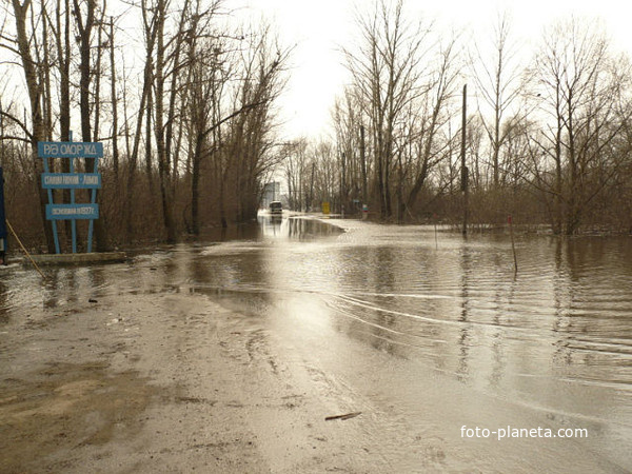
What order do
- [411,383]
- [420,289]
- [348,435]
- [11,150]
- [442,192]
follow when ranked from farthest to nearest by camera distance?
[442,192], [11,150], [420,289], [411,383], [348,435]

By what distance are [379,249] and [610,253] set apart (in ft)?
22.6

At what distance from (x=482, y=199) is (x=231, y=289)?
928 inches

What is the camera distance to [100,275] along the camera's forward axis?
39.7ft

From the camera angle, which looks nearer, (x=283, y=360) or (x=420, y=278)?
(x=283, y=360)

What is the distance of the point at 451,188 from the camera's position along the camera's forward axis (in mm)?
40750

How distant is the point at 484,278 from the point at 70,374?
8.21 metres

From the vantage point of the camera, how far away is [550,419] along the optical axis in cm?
390

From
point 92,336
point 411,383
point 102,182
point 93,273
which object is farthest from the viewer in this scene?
point 102,182

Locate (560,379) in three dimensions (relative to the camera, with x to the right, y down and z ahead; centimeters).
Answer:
(219, 127, 479)

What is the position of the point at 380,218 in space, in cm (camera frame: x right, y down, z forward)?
(577, -164, 4778)

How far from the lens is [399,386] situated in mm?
4652

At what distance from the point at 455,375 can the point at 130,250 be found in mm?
16476

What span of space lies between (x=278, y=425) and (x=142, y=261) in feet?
39.9

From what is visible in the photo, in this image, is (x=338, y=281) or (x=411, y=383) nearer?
(x=411, y=383)

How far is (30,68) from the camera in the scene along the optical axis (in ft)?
46.0

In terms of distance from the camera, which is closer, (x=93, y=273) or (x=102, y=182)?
(x=93, y=273)

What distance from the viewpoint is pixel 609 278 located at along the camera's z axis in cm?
1045

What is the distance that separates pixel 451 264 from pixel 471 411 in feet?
31.1

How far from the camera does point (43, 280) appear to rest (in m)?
11.3

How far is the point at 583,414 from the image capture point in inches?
157

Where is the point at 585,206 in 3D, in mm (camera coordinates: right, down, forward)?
(11391, -1271, 22688)

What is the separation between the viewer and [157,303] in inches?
333
